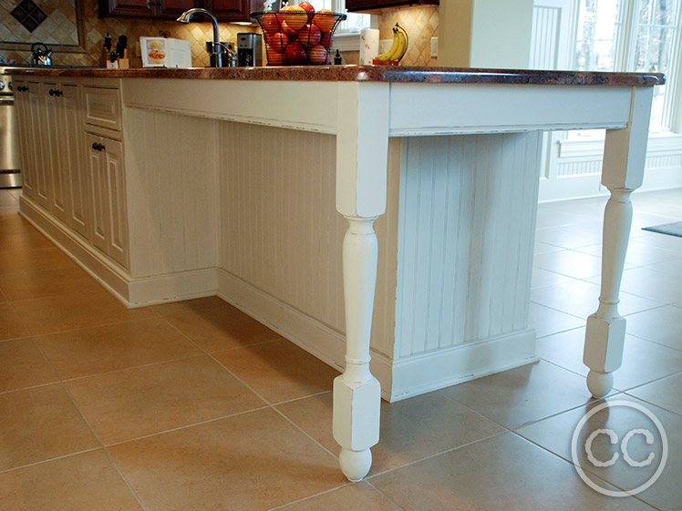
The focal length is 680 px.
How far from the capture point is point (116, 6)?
18.5ft

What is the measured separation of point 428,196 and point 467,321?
1.54 feet

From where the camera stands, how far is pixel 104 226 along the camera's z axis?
3.22 metres

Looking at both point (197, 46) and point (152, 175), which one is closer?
point (152, 175)

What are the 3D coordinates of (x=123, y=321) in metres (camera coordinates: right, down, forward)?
(-0.88, 0.27, 2.76)

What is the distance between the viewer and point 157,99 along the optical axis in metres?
2.47

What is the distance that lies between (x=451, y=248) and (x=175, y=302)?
1.41 metres

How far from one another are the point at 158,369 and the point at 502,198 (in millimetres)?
1286

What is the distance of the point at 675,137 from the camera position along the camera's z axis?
7078 millimetres

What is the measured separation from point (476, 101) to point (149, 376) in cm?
138

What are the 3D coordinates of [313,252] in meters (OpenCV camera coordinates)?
(-0.10, -0.01, 2.42)

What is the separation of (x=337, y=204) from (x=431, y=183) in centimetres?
59

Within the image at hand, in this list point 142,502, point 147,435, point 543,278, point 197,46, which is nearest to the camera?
point 142,502

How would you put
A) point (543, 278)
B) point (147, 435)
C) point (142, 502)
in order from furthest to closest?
1. point (543, 278)
2. point (147, 435)
3. point (142, 502)

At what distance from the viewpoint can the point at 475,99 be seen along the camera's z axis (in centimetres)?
159

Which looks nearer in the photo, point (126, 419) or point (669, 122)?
point (126, 419)

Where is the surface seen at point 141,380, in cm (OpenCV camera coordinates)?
(-65, 41, 222)

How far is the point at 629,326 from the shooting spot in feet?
9.32

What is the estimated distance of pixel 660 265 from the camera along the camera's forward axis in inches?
152

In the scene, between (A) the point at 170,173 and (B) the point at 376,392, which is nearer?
(B) the point at 376,392

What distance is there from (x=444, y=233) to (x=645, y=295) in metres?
1.65

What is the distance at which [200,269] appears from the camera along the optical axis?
10.2 feet

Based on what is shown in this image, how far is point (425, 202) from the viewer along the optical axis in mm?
2057
